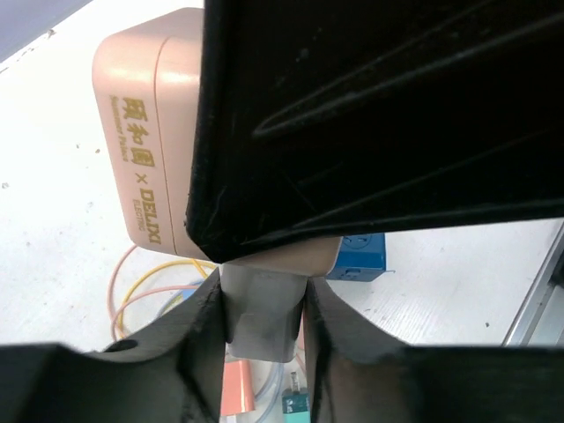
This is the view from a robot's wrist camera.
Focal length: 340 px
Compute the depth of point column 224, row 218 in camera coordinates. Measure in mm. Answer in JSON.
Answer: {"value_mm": 71}
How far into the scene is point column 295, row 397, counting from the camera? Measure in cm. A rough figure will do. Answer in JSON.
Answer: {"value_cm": 29}
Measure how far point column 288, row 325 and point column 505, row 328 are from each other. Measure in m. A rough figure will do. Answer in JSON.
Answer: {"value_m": 0.33}
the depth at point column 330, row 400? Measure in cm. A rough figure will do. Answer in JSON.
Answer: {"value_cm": 7}
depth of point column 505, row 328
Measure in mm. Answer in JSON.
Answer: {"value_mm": 352}
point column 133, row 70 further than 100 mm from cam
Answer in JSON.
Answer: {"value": false}
